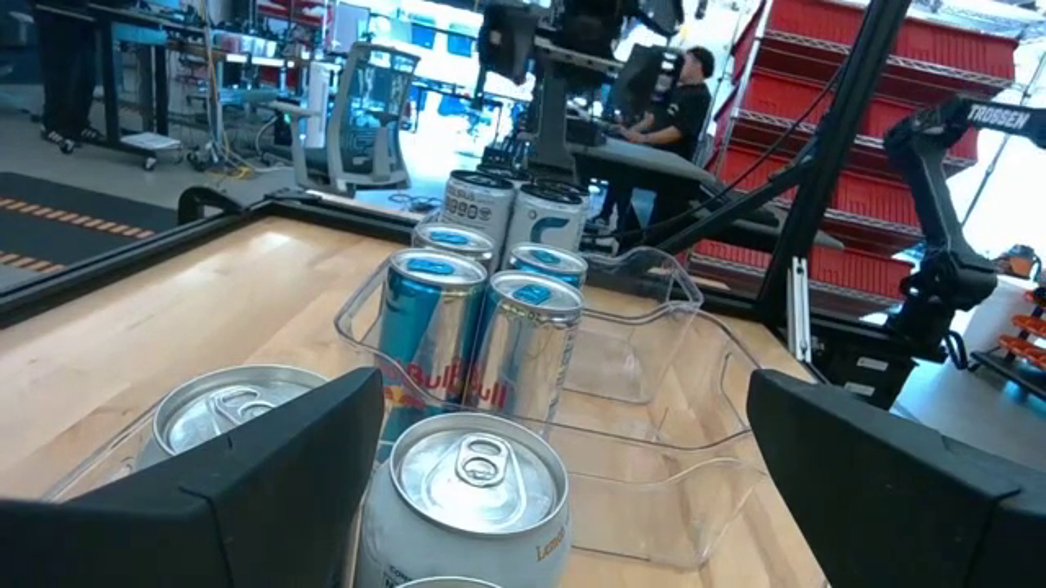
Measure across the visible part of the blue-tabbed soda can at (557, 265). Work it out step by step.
True span ≈ 5.0 cm
Endpoints: (510, 252), (586, 273)
Span in the image = √((586 − 510)² + (273 − 252)²) = 79 px
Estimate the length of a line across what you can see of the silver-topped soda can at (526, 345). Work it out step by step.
True span ≈ 5.2 cm
Endpoints: (477, 334), (570, 355)
Span in the image = √((570 − 477)² + (355 − 334)²) = 95 px
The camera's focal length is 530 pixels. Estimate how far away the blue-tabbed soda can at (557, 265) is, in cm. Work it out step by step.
Distance from the camera = focal length × true span / span in the image = 530 × 5.0 / 79 = 33.5 cm
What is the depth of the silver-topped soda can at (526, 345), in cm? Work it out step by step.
Distance from the camera = focal length × true span / span in the image = 530 × 5.2 / 95 = 29.0 cm
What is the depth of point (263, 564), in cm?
6.5
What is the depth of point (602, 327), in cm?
58.9
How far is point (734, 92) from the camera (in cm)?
219.6
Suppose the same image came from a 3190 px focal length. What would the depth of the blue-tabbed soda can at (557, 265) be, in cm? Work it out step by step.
Distance from the camera = focal length × true span / span in the image = 3190 × 5.0 / 79 = 201.9 cm
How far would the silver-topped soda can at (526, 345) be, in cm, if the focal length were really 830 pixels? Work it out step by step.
Distance from the camera = focal length × true span / span in the image = 830 × 5.2 / 95 = 45.4 cm
